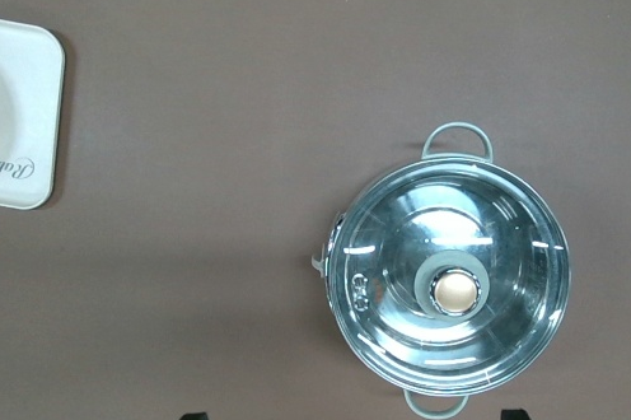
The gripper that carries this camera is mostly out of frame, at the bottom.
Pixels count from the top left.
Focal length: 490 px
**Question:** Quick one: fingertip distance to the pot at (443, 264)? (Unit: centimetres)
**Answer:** From the end effector fingertips to the pot at (443, 264) it is 29.7cm.

